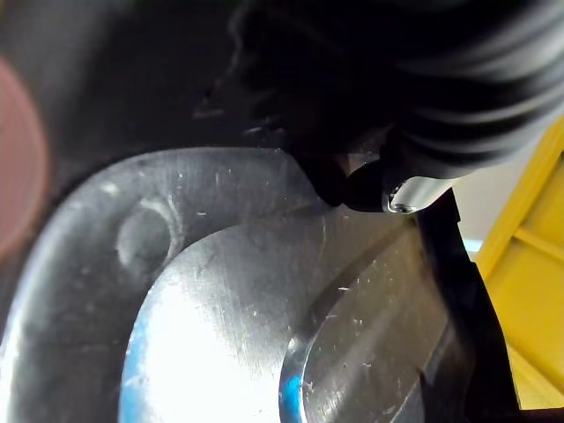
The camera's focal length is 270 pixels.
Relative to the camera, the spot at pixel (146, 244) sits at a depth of 7.1 cm.
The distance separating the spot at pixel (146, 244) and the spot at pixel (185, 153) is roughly 2.8 cm.
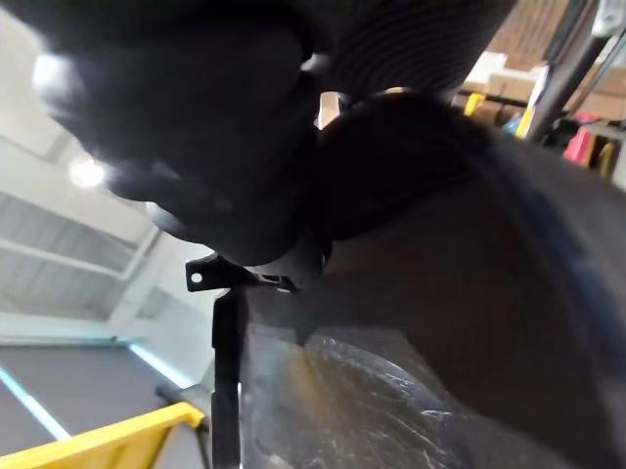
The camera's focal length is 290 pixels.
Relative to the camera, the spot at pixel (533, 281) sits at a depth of 8.5 cm.
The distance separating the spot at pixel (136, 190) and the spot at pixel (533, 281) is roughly 10.6 cm.
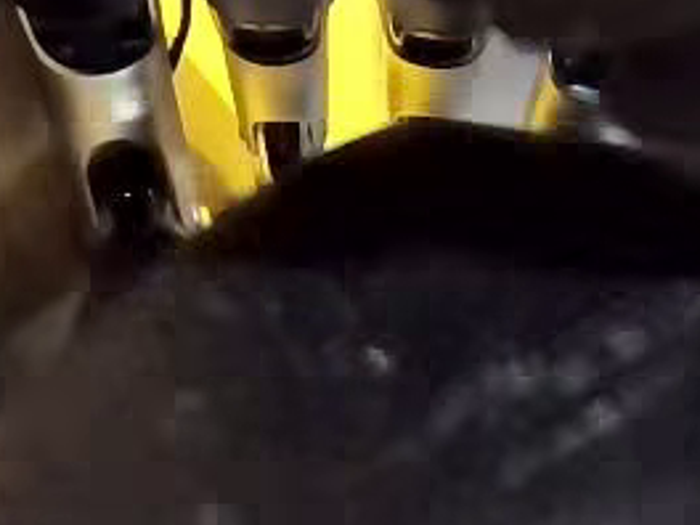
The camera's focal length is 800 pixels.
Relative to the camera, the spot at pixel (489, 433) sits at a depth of 6.0 cm.
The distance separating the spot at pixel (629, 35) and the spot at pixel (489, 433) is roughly 3.4 cm.
